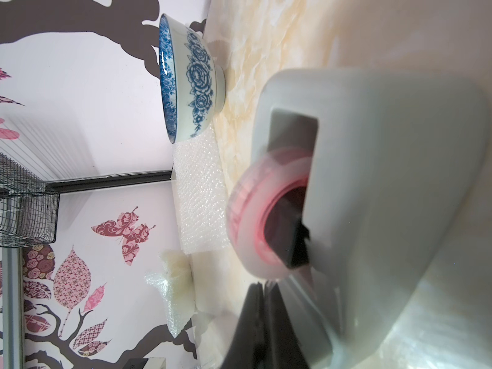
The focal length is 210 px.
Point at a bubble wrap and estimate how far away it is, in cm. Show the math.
Pixel: (174, 283)
Opposite edges: (159, 254), (189, 318)
Size in the image = √((189 - 159)² + (318 - 254)²) = 71 px
Physical size ≈ 19.3 cm
Distance from the camera = focal length · physical size / size in the image = 210 · 19.3 / 71 = 57.1 cm
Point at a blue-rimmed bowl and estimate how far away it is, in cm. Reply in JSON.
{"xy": [192, 80], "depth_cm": 18.4}
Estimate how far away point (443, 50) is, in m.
0.066
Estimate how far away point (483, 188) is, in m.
0.062
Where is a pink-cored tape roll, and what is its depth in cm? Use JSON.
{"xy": [279, 173], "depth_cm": 6.4}
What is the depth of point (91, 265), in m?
0.686
